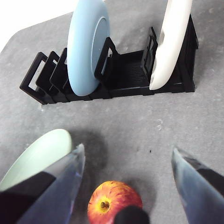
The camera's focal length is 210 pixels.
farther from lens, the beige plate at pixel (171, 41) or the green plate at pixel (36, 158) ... The green plate.
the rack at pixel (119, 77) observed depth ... 47.6 cm.
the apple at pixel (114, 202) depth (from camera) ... 27.2 cm.
